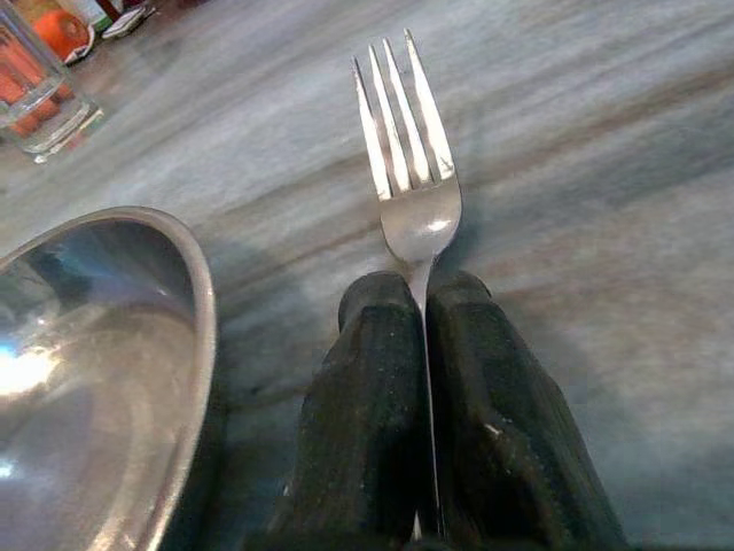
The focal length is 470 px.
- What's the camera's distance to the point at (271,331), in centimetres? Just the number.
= 12.3
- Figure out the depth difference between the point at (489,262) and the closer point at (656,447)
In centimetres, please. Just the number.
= 3.3
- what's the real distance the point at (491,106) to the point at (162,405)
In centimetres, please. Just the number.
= 12.7
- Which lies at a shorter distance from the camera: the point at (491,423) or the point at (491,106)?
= point at (491,423)
